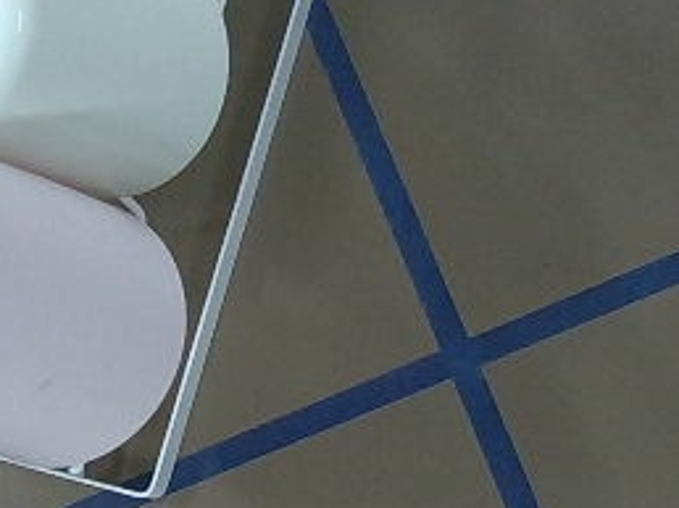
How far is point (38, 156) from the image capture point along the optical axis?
301 millimetres

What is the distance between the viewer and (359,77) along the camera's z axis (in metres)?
0.43

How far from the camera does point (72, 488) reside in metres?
0.41

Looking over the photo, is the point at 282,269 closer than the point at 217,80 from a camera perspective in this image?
No

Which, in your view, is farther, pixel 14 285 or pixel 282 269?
pixel 282 269

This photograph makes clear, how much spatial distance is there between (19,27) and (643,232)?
214 millimetres

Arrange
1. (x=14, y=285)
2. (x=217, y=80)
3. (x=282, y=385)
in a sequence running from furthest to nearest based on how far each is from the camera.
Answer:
(x=282, y=385) → (x=217, y=80) → (x=14, y=285)

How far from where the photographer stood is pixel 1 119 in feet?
0.93

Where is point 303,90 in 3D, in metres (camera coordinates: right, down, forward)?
(-0.012, -0.056, 0.432)

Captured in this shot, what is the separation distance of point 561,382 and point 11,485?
190 mm

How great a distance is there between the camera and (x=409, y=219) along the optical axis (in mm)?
414

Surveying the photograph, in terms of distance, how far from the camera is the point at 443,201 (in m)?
0.41

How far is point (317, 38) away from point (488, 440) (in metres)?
0.15

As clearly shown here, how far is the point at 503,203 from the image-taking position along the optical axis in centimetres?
41.0

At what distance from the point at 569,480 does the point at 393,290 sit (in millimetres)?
85

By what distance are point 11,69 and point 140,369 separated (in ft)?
0.27

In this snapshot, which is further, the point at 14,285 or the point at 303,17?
the point at 303,17

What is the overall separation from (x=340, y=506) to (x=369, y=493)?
1.1cm

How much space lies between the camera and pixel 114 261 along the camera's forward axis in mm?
302

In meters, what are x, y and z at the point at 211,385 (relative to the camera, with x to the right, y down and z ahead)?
(-0.043, 0.045, 0.412)

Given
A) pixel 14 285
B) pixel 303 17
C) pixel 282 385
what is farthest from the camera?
pixel 303 17

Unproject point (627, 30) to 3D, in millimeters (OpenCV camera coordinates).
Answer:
(96, -74, 417)

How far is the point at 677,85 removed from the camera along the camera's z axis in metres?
0.41
